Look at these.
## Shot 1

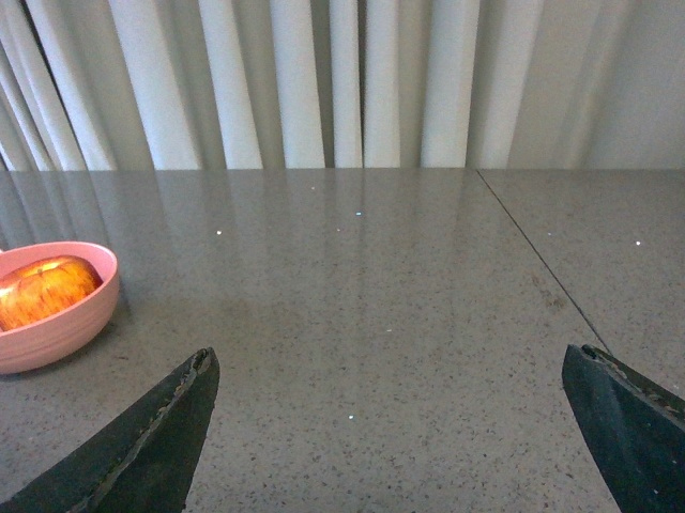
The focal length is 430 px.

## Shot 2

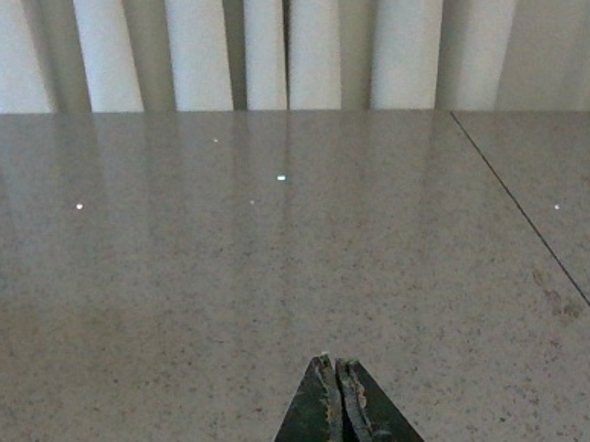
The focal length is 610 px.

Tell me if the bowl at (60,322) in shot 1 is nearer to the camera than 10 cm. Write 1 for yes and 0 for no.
0
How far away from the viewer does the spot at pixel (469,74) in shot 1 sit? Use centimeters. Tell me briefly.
Roughly 63.0 cm.
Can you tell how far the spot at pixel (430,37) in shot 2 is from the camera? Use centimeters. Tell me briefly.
Depth: 67.2 cm.
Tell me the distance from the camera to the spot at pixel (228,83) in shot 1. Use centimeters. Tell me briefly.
Around 63.4 cm.
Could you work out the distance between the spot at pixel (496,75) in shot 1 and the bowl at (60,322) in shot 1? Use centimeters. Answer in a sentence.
It comes to 63.6 cm.
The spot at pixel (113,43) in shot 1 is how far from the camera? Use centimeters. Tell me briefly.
62.4 cm, roughly.
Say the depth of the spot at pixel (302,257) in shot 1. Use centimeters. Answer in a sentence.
It's 45.6 cm away.
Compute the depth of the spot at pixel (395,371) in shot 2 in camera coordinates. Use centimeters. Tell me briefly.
Maybe 33.0 cm.
